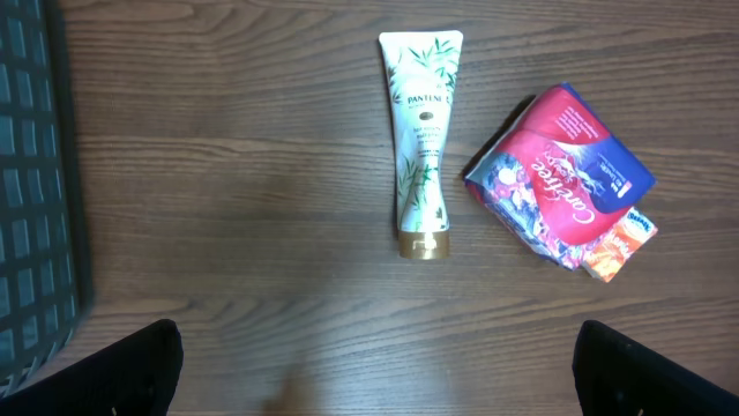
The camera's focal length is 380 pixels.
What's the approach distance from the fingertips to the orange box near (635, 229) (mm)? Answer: 242
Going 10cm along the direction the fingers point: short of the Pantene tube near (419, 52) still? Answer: yes
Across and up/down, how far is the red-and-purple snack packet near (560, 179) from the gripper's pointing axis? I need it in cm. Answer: 16.6 to the right and 4.7 down
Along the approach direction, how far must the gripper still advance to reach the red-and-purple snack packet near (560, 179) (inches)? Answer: 9.1
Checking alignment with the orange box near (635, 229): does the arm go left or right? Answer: right
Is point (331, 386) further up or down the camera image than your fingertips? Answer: down
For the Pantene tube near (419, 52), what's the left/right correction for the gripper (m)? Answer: 0.046 to the right
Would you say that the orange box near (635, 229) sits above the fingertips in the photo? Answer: yes
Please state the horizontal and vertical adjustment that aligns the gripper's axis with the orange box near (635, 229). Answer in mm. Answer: 256 to the right and 102 down
